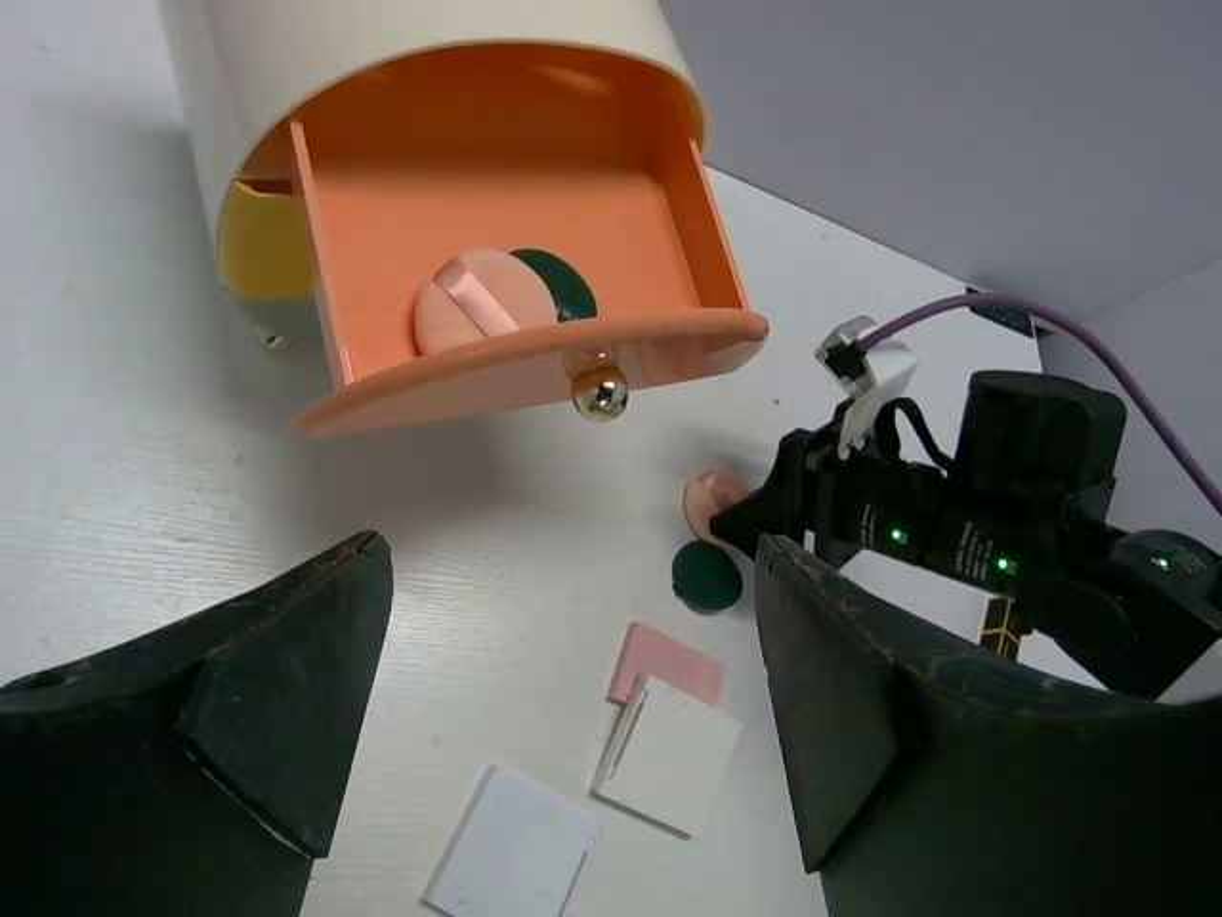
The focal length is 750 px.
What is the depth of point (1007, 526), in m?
0.38
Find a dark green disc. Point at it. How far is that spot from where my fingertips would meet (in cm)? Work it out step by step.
Where the fingertips would meet: pixel (569, 550), depth ≈ 14.9 cm
Dark green disc: pixel (707, 577), depth ≈ 52.9 cm
Forward = object depth - fingertip depth = 52.9 - 14.9 = 38.0 cm
Right of the fingertips ≈ 8.3 cm
Down from the fingertips ≈ 6.2 cm
Straight-line distance = sqrt(forward^2 + right^2 + down^2) = sqrt(38.0^2 + 8.3^2 + 6.2^2) = 39.4 cm
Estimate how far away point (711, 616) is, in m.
0.53
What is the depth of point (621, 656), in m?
0.48
